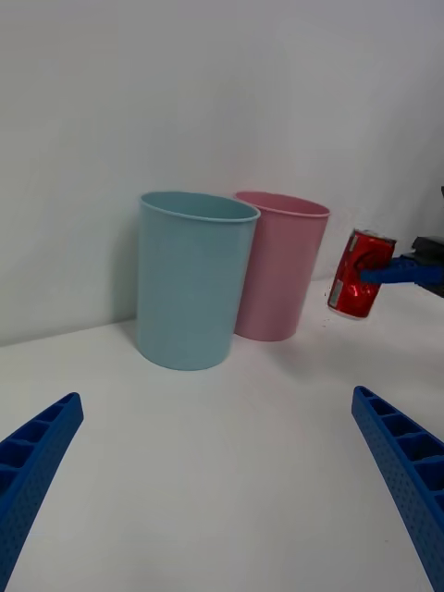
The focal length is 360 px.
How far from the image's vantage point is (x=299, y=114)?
659mm

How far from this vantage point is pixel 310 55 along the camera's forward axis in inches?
24.58

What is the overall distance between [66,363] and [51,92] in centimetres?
33.0

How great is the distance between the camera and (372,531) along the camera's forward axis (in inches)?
12.54

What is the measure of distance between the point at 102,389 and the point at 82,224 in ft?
0.750

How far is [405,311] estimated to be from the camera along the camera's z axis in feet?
2.682

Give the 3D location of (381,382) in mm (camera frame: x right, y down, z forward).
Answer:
(239, 126, 538)

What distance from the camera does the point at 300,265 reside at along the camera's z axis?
0.570 metres

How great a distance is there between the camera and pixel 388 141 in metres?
0.849

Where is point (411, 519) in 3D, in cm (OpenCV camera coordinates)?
(5.1, 5.9, 9.7)

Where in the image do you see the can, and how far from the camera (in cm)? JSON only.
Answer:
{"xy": [356, 275], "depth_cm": 44.4}

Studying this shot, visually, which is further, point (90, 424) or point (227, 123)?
point (227, 123)

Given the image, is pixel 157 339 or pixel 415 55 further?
pixel 415 55

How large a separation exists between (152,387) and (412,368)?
0.417m

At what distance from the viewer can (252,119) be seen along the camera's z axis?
0.605 metres

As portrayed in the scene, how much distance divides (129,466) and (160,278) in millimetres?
214

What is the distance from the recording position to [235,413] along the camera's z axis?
434 millimetres

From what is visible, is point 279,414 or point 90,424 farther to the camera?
point 279,414
